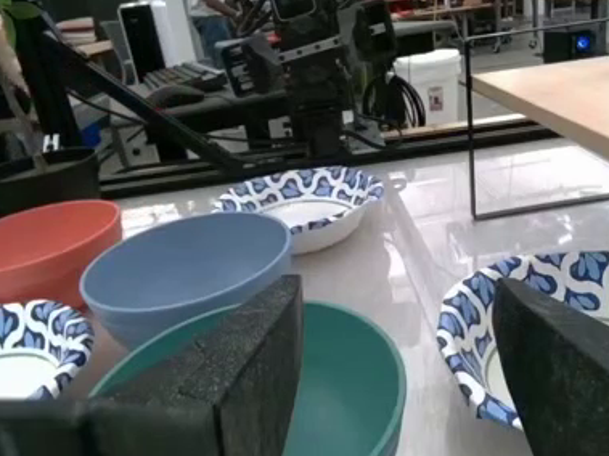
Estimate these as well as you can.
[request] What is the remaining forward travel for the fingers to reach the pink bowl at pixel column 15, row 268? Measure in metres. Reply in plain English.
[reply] The axial distance from the jaws to the pink bowl at pixel column 15, row 268 is 0.266 m.
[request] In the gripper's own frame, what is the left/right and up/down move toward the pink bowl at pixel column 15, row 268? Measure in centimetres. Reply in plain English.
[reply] The in-plane displacement from the gripper axis to the pink bowl at pixel column 15, row 268 amounts to 27.3 cm to the left and 13.0 cm down.
